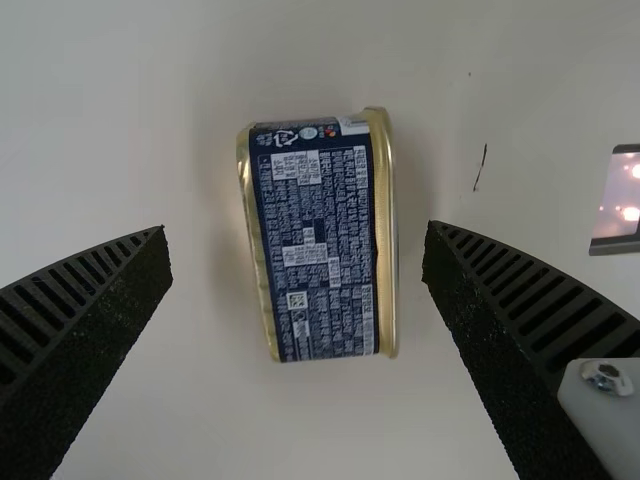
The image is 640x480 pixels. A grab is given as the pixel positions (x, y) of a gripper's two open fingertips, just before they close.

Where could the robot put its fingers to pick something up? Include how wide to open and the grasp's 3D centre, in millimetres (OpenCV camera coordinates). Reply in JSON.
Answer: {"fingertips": [[227, 243], [405, 223]], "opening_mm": 74, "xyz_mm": [-1, -3, 162]}

